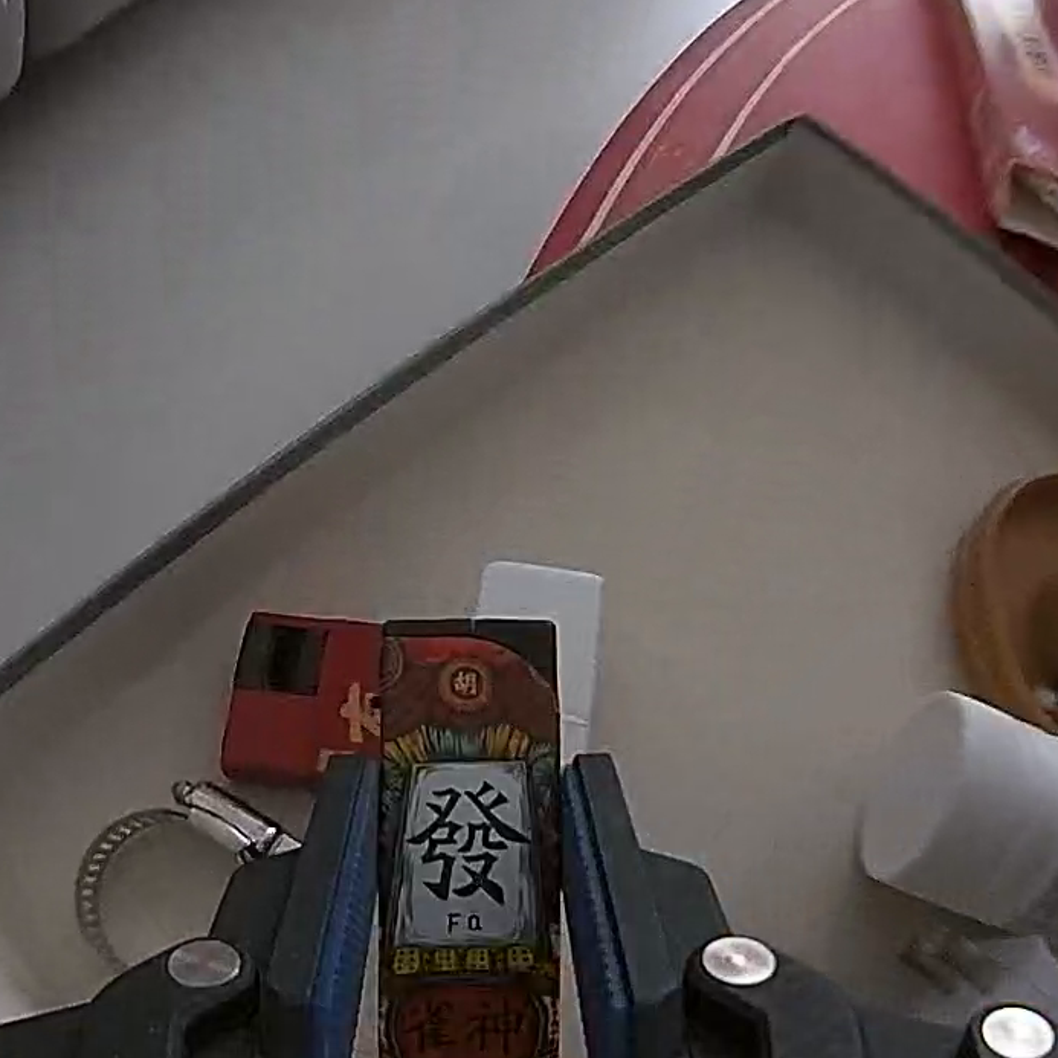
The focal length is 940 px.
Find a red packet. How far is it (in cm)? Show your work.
Pixel: (299, 701)
Edge pixels: (296, 788), (310, 616)
Size in the image = √((310 − 296)² + (788 − 616)²) = 173 px
Physical size ≈ 3.4 cm
Depth = focal length × physical size ÷ size in the image = 940 × 3.4 ÷ 173 = 18.5 cm
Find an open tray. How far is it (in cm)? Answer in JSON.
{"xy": [796, 365], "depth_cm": 23.3}
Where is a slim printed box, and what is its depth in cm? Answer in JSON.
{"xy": [470, 869], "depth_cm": 11.3}
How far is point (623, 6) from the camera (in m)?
1.116
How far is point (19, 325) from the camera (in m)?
0.786
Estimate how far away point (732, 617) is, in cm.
19.7
